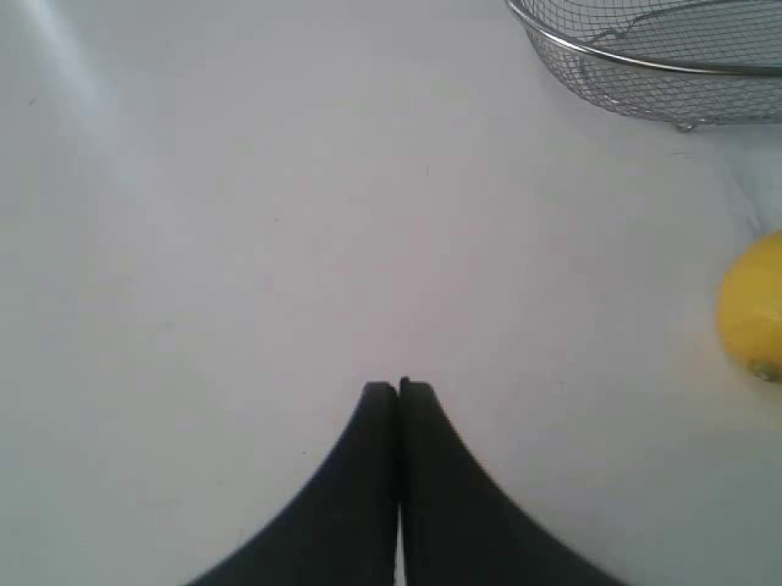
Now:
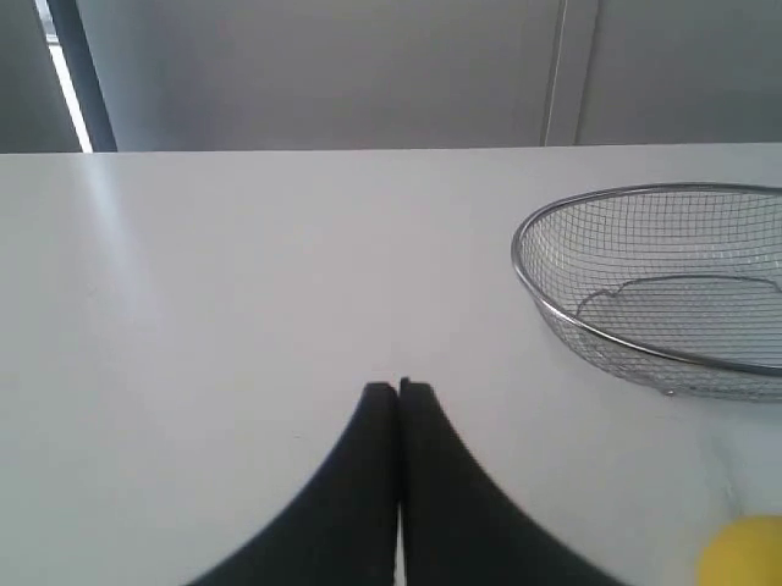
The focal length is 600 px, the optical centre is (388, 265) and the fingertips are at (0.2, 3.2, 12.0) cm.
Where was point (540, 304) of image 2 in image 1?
[537, 36]
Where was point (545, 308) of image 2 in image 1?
[543, 38]
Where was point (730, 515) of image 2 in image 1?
[752, 239]
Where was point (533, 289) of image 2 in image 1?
[528, 19]
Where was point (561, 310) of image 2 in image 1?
[563, 37]
